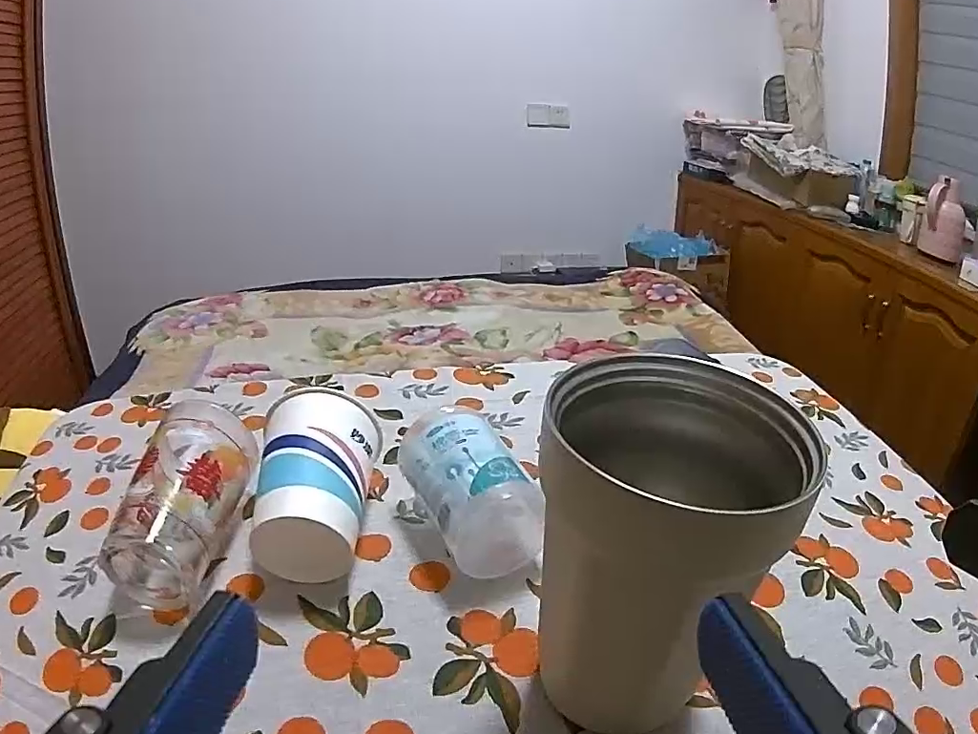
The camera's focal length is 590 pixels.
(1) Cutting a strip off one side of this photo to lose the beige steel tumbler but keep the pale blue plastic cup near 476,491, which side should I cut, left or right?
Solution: right
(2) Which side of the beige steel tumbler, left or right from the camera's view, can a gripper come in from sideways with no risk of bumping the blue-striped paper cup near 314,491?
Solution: right
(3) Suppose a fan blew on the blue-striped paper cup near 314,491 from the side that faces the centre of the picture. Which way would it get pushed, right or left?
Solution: left
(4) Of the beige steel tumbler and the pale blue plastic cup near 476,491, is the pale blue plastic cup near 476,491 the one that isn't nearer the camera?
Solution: yes
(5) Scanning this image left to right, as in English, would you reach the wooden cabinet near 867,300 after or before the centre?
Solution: after
